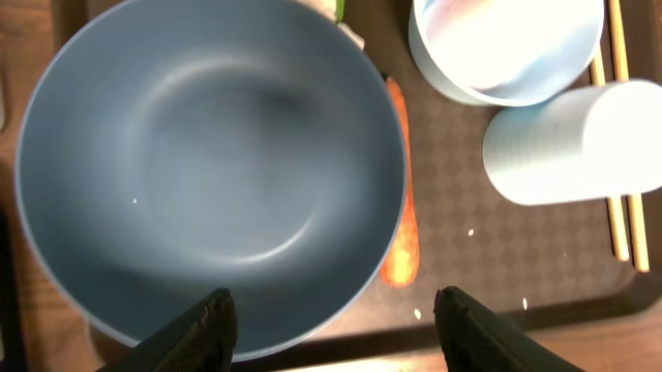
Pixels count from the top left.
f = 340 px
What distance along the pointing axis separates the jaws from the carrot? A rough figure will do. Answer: about 4 in
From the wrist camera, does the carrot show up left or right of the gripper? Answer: right
